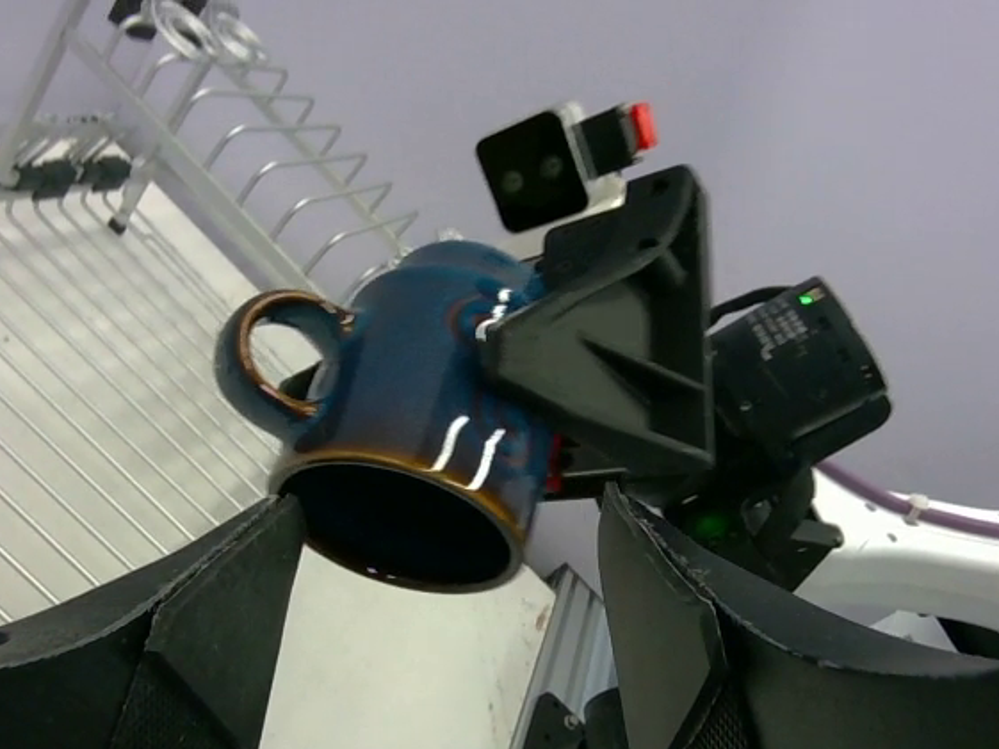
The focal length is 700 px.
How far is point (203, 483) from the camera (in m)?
0.547
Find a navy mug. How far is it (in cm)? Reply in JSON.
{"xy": [415, 470], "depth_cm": 14.6}
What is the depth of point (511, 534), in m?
0.156
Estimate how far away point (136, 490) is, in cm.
50.1
